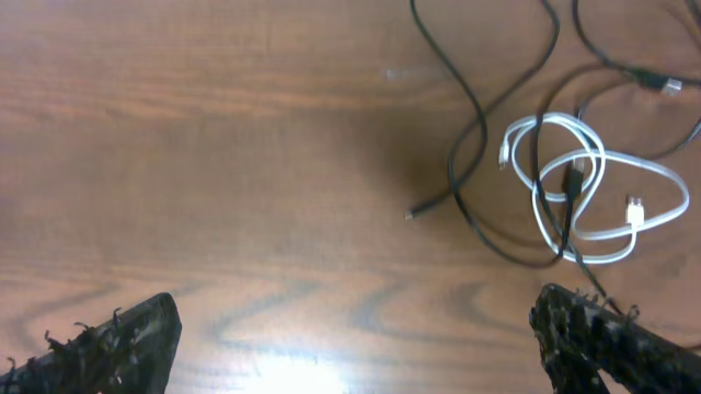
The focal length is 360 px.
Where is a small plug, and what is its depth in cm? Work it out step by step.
Position in the image: (633, 209)
Opposite edges: (635, 198), (635, 227)
Apparent size = 227 − 198 = 29 px
Physical size ≈ 2.8 cm
Depth = focal length × physical size / apparent size = 360 × 2.8 / 29 = 34.8 cm
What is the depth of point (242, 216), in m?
0.360
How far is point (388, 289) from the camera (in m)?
0.339
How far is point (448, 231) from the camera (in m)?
0.350
